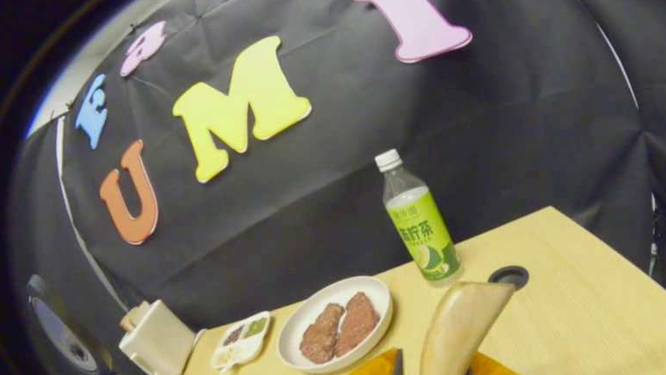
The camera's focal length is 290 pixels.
Give the depth of the small sauce dish at (240, 340) relative to the camera.
A) 0.480 m B) 0.811 m
A
Give the depth of the green bottle at (418, 220) relative to the camera.
A) 0.343 m B) 0.547 m
A
Give the depth of the wooden spoon at (449, 372) relative to the camera.
A) 0.076 m B) 0.112 m
A
Give the depth of point (211, 148) relative to the camera.
A) 0.663 m B) 2.196 m C) 1.206 m
A
Give the depth of point (440, 352) relative to the camera.
A) 0.148 m B) 0.492 m C) 0.269 m D) 0.081 m
D
Give the depth of point (365, 98) relative to the camera.
A) 0.545 m B) 0.379 m
A
